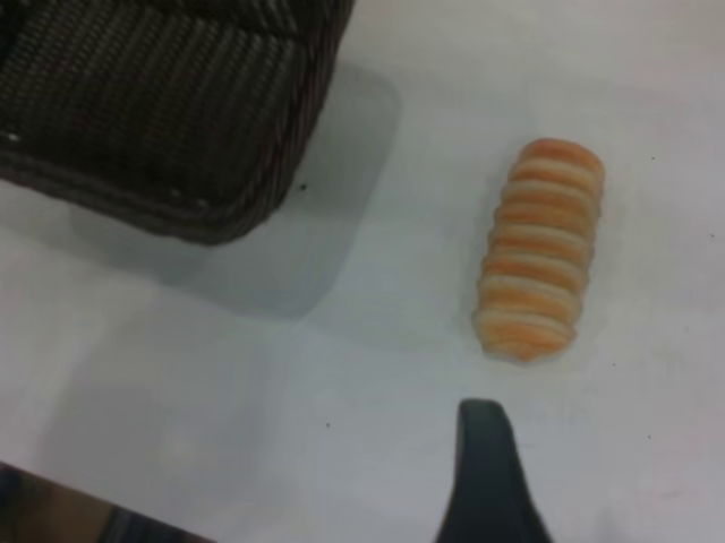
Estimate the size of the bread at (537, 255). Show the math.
Physical span ≈ 14.6 cm
Opposite edges: (515, 358), (563, 141)
Span in the image = √((563 − 515)² + (358 − 141)²) = 222 px
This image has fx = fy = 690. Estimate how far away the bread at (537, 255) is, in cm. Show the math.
Depth = focal length × physical span ÷ span in the image = 690 × 14.6 ÷ 222 = 45.4 cm
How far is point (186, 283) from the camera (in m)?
0.498
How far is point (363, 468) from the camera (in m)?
0.431
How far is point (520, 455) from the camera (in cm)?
42.0
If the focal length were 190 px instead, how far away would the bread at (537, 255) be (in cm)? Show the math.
Depth = focal length × physical span ÷ span in the image = 190 × 14.6 ÷ 222 = 12.5 cm
